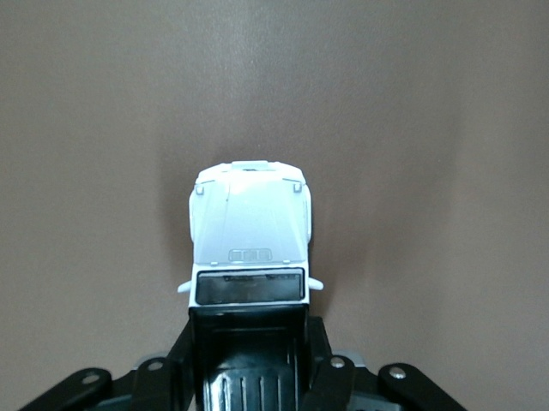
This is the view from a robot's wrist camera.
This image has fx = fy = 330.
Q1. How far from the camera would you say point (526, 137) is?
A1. 6.2 inches

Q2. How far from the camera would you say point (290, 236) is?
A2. 5.2 inches

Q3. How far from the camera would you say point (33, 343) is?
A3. 6.7 inches

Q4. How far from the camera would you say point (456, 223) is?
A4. 6.4 inches

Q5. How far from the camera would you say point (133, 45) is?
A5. 6.0 inches

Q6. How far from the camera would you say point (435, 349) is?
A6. 6.7 inches

